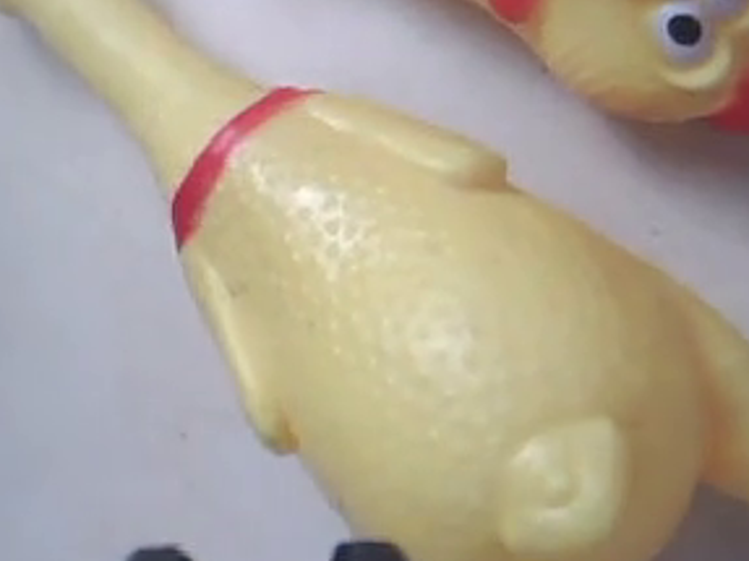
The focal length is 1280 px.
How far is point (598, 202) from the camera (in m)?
0.302
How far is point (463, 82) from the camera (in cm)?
31.9
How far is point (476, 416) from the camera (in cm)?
23.6
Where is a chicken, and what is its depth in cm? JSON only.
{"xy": [502, 390], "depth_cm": 23.5}
